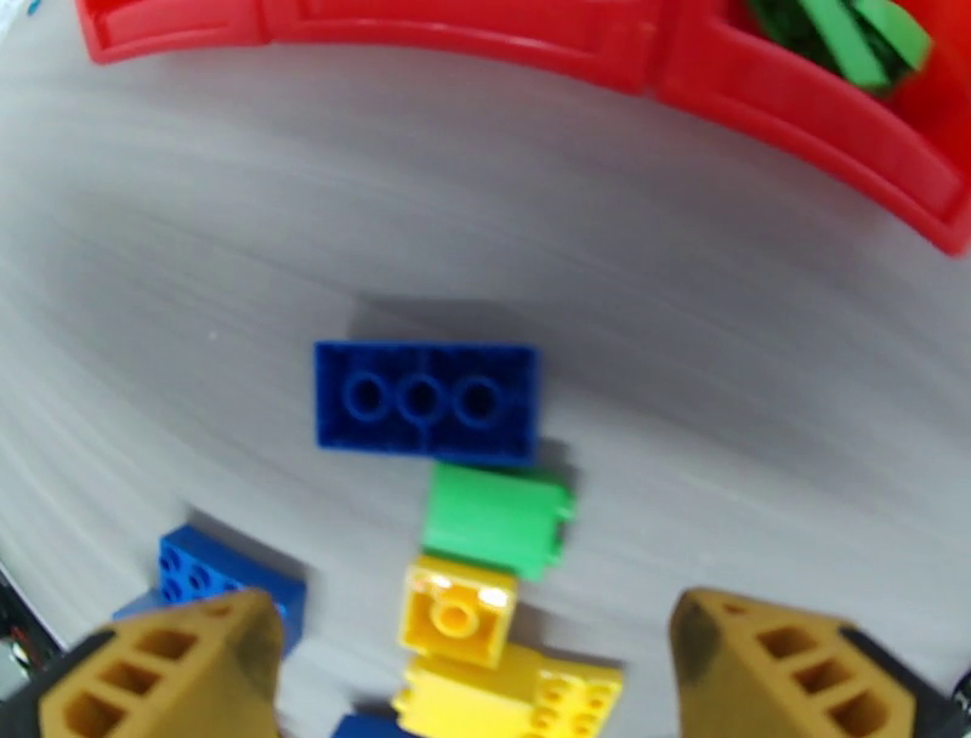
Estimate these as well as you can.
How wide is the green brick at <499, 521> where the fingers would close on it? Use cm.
~4.0cm.
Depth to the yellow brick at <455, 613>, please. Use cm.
~14.7cm.
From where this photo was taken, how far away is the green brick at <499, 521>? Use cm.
~14.4cm.
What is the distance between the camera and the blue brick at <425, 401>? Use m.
~0.144m.
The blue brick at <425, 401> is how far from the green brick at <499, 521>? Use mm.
~41mm.
